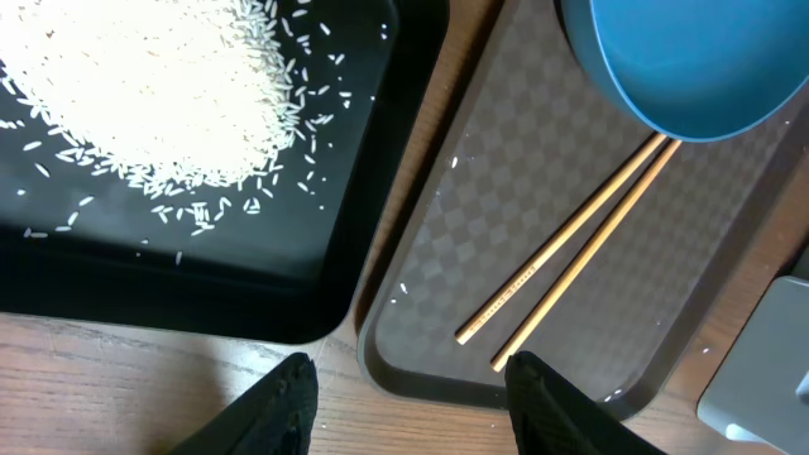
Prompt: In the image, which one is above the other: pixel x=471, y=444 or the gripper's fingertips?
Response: the gripper's fingertips

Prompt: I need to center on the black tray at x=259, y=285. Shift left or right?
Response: left

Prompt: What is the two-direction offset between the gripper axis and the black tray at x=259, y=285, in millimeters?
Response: left by 82 mm, down by 58 mm

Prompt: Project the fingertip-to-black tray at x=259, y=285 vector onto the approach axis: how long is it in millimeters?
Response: about 122 mm

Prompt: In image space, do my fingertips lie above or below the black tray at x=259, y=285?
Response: below

